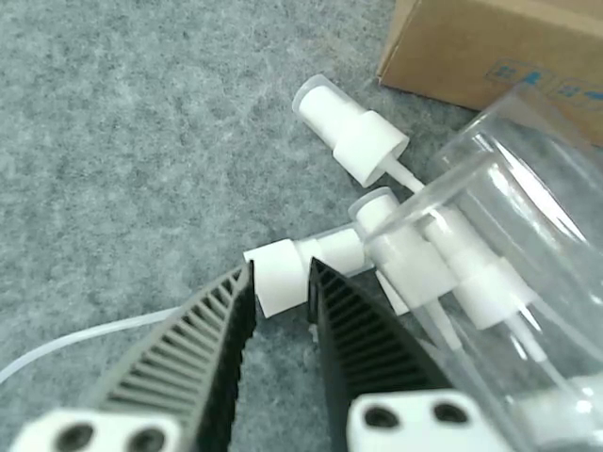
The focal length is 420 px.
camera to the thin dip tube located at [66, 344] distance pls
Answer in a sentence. The thin dip tube located at [66, 344] sits 15.7 centimetres from the camera.
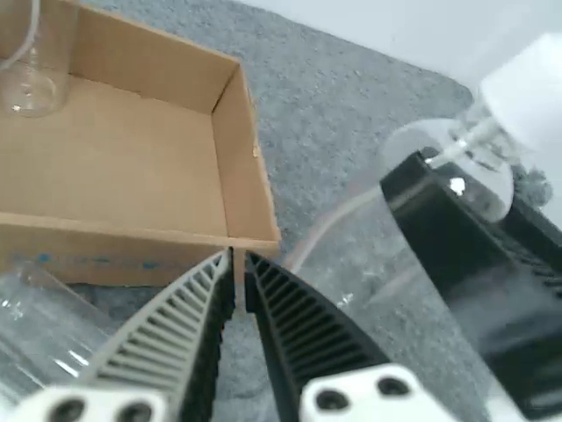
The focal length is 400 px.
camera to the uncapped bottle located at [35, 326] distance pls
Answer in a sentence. The uncapped bottle located at [35, 326] sits 18.2 centimetres from the camera.
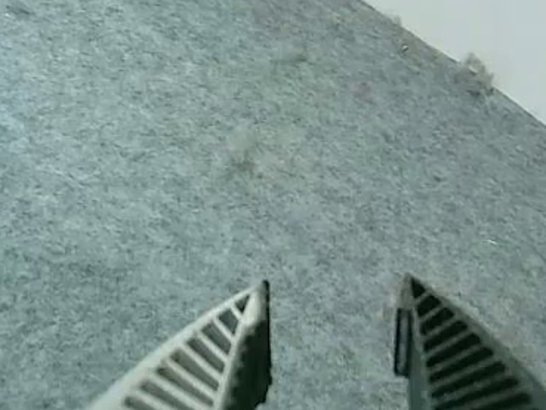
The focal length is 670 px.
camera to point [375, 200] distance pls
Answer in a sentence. Point [375, 200] sits 33.3 centimetres from the camera.
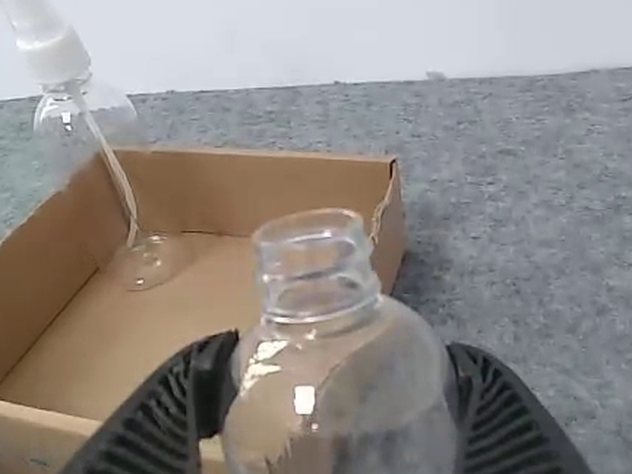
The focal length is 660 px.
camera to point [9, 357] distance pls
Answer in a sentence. Point [9, 357] sits 29.5 centimetres from the camera.
